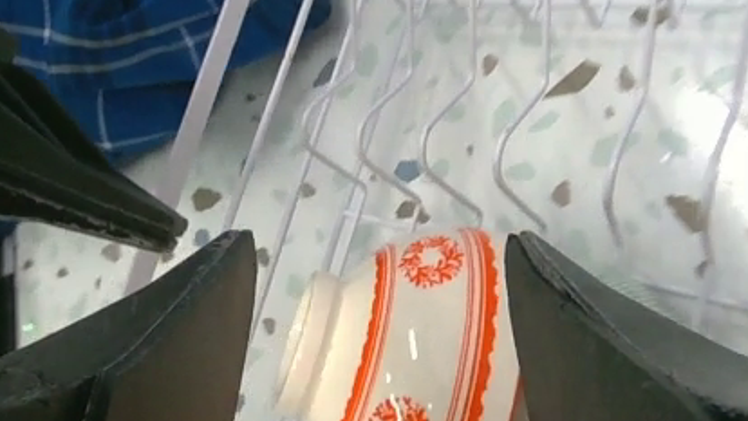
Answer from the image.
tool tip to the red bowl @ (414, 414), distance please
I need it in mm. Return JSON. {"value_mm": 74}
